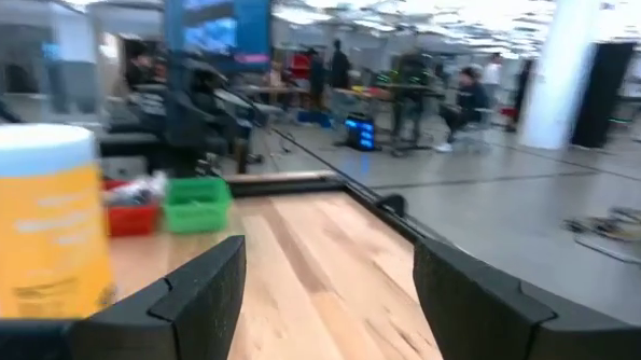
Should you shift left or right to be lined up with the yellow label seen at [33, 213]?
Left.
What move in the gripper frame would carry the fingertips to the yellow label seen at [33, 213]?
Left by 24.0 cm, then down by 7.1 cm, then forward by 17.9 cm.
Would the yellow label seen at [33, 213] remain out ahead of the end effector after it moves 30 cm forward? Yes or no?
No.
